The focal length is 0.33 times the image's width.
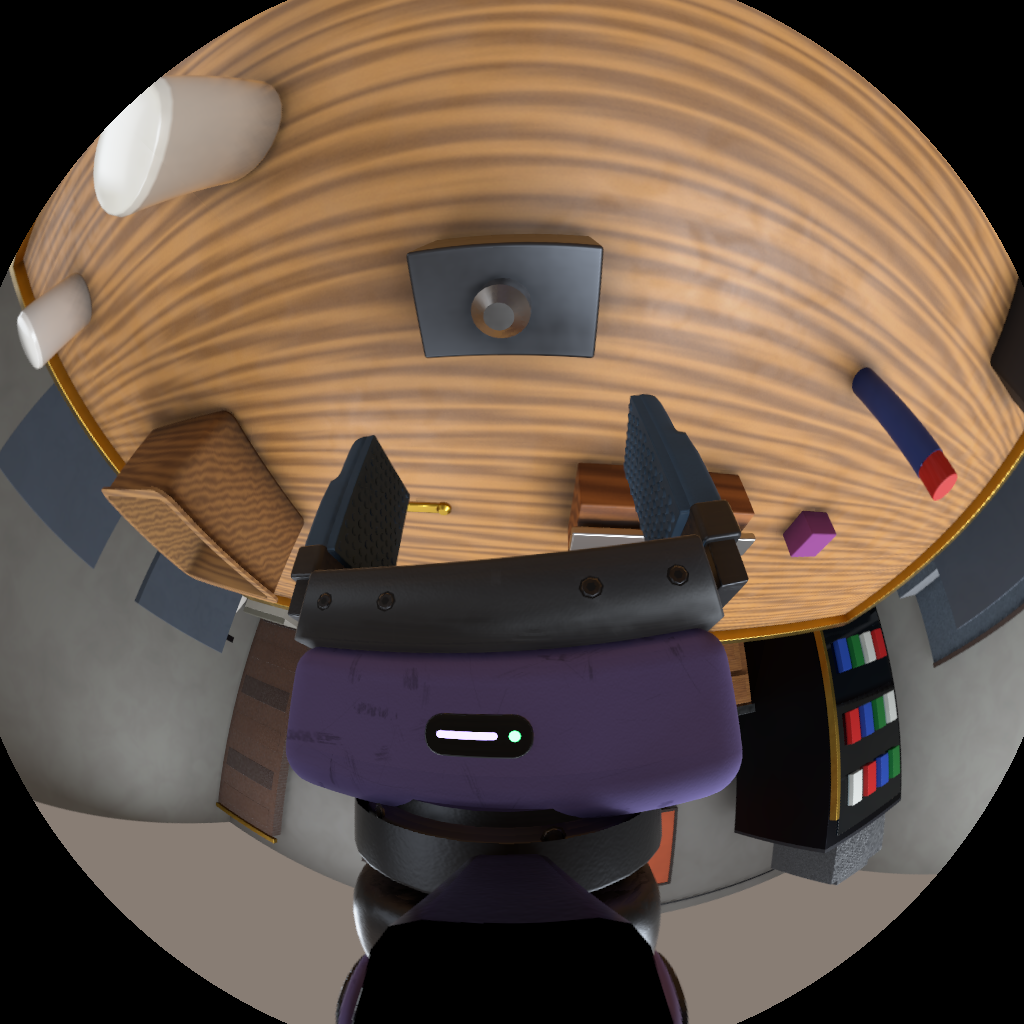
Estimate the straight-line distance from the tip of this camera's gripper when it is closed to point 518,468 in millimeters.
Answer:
167

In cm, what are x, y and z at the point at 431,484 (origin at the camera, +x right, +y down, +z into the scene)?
(-7.9, -2.7, 32.2)

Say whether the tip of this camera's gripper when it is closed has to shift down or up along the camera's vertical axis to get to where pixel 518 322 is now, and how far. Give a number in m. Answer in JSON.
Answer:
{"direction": "up", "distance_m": 0.056}

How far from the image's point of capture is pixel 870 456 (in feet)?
0.697

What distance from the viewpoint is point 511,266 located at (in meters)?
0.123

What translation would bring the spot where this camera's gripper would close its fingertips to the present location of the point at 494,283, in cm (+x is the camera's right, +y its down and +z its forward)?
(-0.5, -7.2, -0.9)

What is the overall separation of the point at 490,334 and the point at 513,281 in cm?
2.7

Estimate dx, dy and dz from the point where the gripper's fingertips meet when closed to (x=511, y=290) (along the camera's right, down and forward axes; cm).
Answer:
(0.2, -6.7, -1.1)

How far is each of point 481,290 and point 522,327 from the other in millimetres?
25

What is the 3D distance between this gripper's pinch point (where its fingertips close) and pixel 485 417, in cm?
13.5

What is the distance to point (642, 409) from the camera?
102 mm

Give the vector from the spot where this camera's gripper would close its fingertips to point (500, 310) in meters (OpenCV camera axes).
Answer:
(-0.002, -0.058, -0.007)

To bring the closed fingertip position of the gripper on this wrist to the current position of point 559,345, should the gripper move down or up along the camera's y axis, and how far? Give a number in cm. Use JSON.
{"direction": "up", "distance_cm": 5.9}

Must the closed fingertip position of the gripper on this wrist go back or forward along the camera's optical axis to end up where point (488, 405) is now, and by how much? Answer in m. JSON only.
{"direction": "forward", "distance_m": 0.116}

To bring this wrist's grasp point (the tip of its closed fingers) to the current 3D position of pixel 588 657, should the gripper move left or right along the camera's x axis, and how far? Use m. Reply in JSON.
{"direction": "right", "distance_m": 0.016}

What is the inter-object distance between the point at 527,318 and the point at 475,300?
0.024 m

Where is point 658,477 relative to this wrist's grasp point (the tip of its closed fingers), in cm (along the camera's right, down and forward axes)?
(4.4, 1.5, -4.0)

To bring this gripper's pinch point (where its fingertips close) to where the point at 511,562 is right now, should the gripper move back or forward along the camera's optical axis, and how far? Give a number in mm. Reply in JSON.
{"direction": "back", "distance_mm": 60}

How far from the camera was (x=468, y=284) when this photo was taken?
13.1 centimetres

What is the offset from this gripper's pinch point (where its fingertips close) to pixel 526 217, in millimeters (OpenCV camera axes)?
(11, -138, 7)
